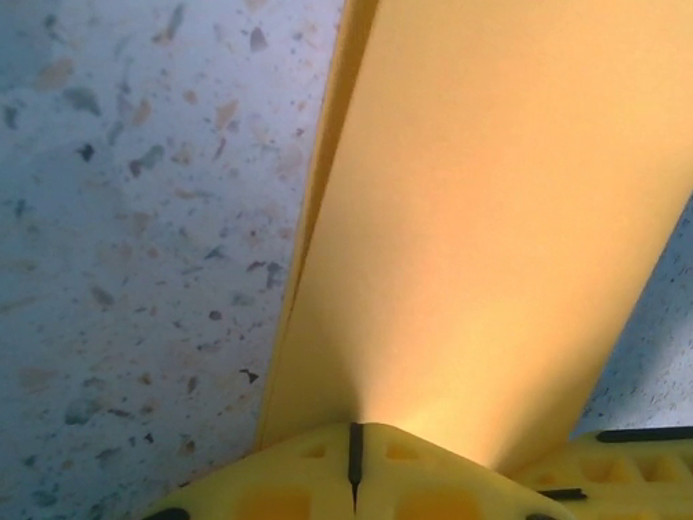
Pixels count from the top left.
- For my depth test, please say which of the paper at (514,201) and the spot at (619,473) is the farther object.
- the spot at (619,473)
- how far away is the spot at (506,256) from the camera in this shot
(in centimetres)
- 10 cm
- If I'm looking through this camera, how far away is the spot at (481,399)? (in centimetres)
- 11 cm
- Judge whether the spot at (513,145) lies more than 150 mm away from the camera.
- no
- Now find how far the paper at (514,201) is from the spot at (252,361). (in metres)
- 0.05 m
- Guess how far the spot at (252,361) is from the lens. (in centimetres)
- 7 cm
